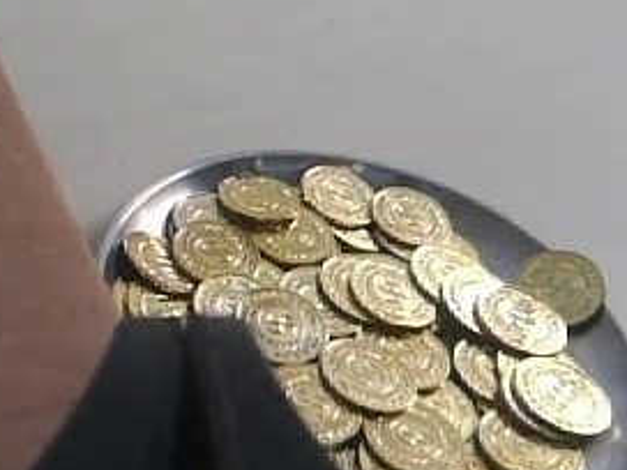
Between the silver plate @ (618, 459) and the image centre, which has the larger pixel x-coordinate, the object or the centre?
A: the centre
B: the object
B
Would turning the camera left swing it away from or toward the silver plate @ (618, 459)?
A: away from
B: toward
A
